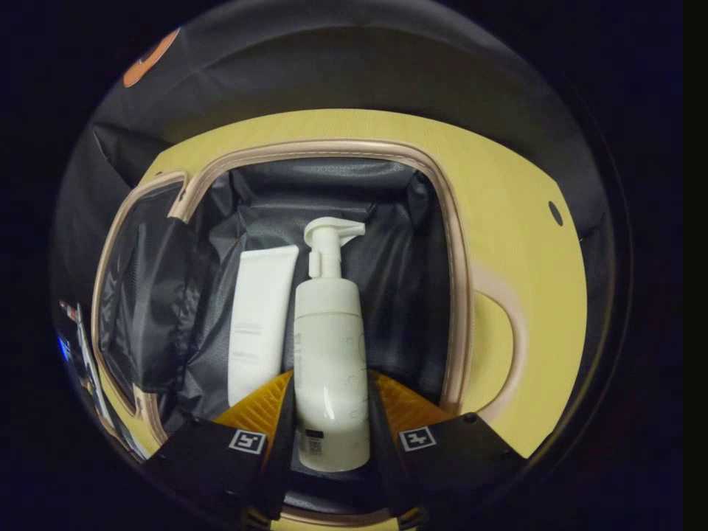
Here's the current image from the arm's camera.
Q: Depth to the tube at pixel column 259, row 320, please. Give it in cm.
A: 17.3 cm
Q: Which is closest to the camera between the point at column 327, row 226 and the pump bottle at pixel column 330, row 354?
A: The pump bottle at pixel column 330, row 354
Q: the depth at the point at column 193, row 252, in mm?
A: 180 mm
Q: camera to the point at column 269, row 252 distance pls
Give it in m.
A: 0.199 m
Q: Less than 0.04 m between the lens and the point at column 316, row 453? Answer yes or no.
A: No
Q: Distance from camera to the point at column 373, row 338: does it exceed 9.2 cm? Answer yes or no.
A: Yes
